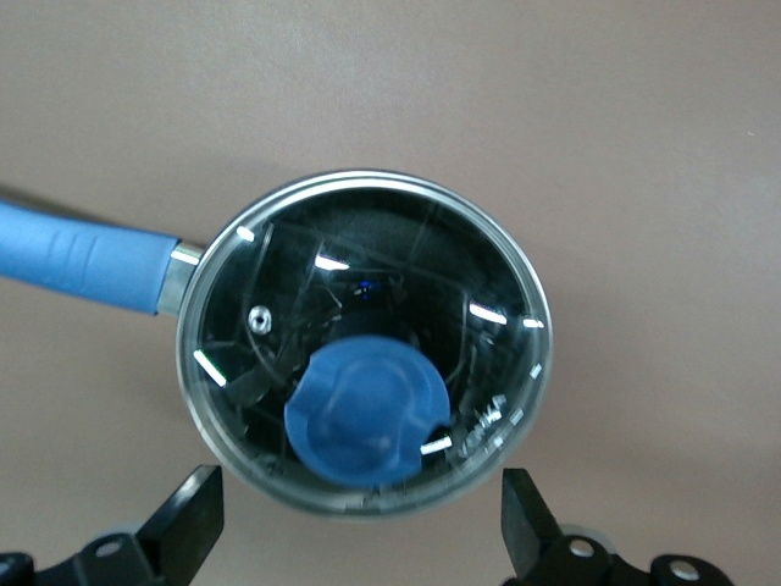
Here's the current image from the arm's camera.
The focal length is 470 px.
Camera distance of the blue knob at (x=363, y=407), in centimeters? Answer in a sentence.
The blue knob at (x=363, y=407) sits 17.3 cm from the camera.
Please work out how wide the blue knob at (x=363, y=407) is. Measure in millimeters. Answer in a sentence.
Side to side, the width of the blue knob at (x=363, y=407) is about 53 mm.
